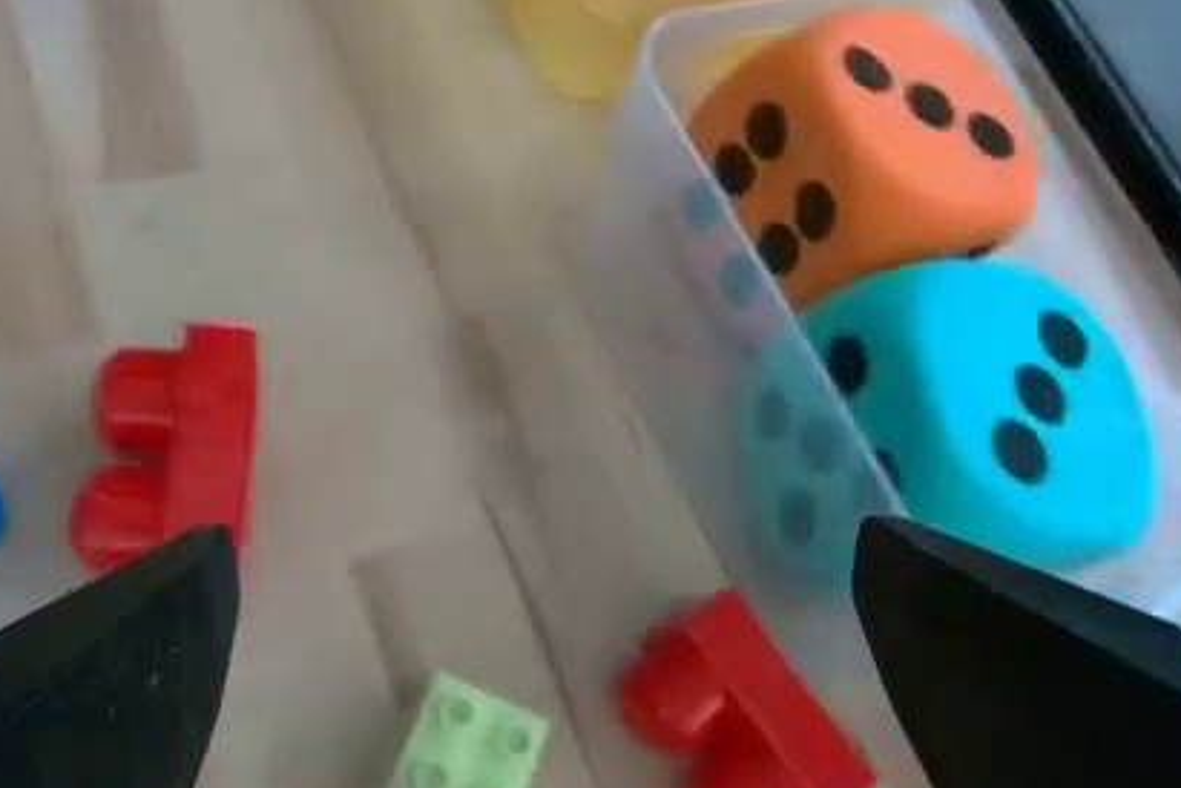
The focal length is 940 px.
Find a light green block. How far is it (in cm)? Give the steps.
Location: (464, 775)
Opposite edges: (411, 735), (529, 787)
Size in the image = √((529 - 411)² + (787 - 735)²) = 129 px
Physical size ≈ 3.1 cm
Depth = focal length · physical size / size in the image = 940 · 3.1 / 129 = 22.6 cm
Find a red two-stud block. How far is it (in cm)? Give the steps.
Location: (719, 706)
Opposite edges: (693, 765), (802, 686)
Size in the image = √((802 - 693)² + (765 - 686)²) = 135 px
Physical size ≈ 3.7 cm
Depth = focal length · physical size / size in the image = 940 · 3.7 / 135 = 25.8 cm
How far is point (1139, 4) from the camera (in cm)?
211.8
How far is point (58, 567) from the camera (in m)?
0.229
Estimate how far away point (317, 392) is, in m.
0.269
